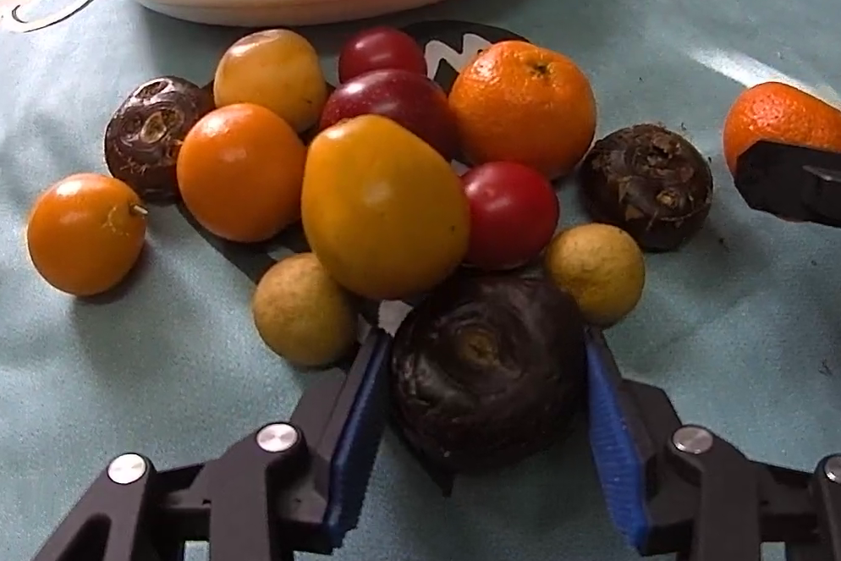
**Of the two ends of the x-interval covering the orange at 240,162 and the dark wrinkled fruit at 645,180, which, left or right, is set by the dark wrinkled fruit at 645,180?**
right

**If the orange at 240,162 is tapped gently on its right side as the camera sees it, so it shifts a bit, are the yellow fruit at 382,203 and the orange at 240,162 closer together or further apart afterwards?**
further apart

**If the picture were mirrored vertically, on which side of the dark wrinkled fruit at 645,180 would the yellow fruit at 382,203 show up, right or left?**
left

